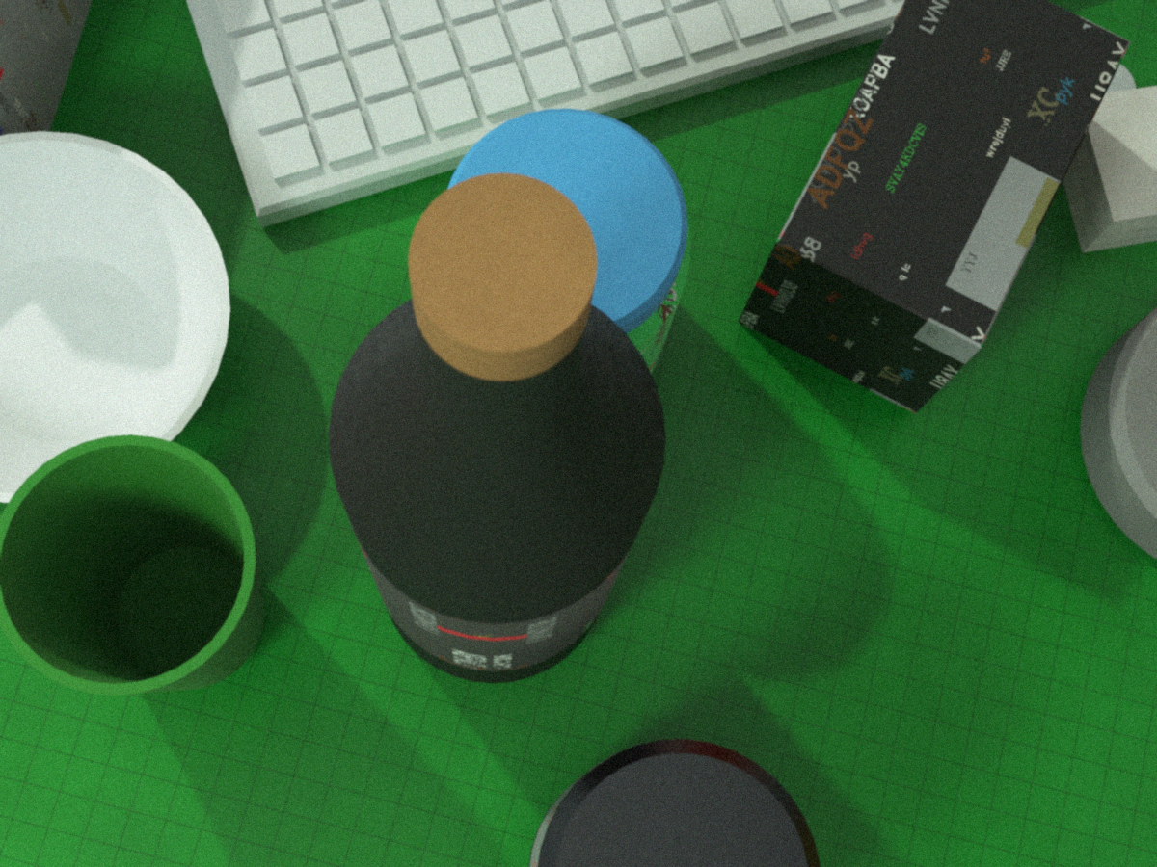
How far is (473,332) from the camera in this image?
261mm

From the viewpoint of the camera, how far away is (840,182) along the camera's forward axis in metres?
0.510

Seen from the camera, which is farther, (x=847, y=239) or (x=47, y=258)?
(x=47, y=258)

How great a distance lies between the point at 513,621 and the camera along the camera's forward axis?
40.0 cm

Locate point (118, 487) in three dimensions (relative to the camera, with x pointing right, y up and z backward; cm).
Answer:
(-13.4, -1.6, -48.5)

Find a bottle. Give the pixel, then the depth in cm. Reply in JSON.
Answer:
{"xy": [497, 435], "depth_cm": 31.2}

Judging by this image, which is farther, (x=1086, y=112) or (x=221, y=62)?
(x=221, y=62)

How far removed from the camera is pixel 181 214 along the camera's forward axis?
54.2 cm

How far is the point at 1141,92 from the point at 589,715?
28.6 cm

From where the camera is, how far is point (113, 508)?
49.7 cm

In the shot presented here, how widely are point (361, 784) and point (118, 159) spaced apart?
217mm

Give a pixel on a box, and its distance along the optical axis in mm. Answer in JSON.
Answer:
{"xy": [933, 191], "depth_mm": 511}

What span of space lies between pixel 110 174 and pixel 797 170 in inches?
9.35

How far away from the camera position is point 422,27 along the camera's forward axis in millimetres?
583

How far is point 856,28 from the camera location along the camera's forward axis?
1.956 ft

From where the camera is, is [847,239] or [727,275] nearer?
[847,239]

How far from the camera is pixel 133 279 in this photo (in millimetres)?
568

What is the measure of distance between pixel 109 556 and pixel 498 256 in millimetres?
297

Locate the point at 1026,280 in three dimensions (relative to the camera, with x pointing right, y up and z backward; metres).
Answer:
(0.159, 0.054, -0.591)
